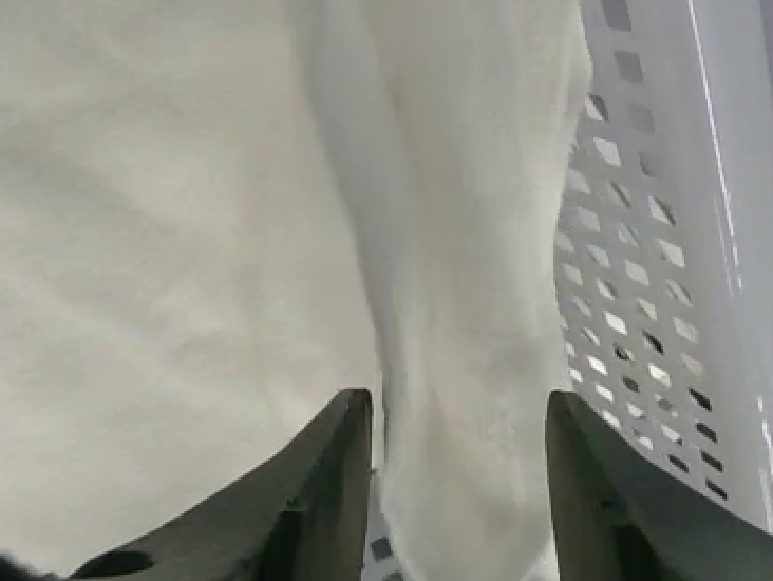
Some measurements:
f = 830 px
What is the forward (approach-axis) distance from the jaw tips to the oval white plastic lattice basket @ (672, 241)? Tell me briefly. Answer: 0.038 m or so.
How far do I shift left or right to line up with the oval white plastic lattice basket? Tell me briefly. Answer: Approximately 0.044 m right.
